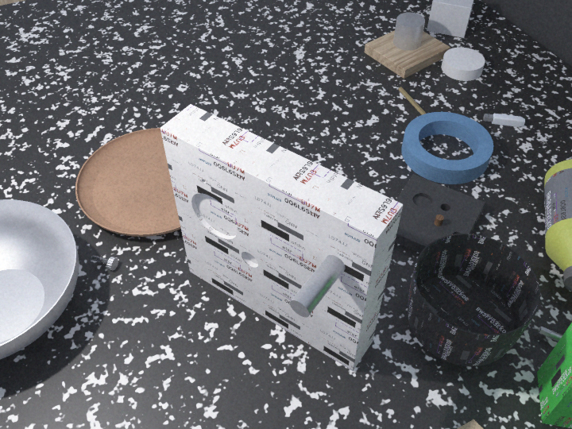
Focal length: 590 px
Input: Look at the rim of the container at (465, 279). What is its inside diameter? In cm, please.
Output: 11 cm
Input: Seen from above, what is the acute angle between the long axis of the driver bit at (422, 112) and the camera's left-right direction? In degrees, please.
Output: 66°
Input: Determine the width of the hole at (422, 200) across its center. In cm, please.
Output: 2 cm
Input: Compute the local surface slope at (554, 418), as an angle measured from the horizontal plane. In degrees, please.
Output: 90°
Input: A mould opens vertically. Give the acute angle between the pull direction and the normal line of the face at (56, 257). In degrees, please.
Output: 39°
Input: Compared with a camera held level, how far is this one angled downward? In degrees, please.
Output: 49°
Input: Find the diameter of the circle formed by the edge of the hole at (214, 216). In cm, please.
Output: 5 cm
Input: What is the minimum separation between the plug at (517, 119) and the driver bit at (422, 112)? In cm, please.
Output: 7 cm
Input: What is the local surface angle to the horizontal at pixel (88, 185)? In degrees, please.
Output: 28°
